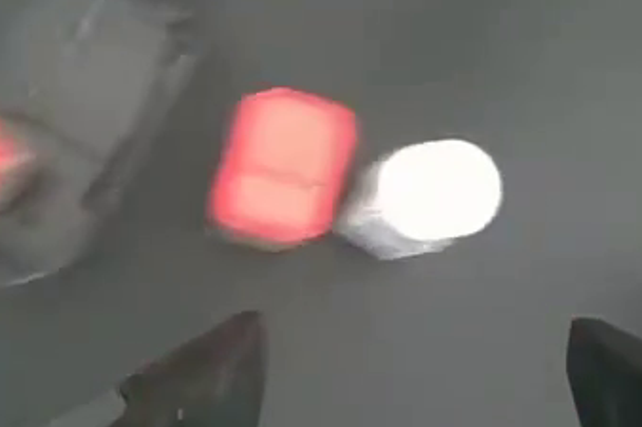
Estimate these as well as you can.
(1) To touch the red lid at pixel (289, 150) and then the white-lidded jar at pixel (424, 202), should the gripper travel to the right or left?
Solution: right
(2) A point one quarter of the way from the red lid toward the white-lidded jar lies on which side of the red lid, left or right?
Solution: right
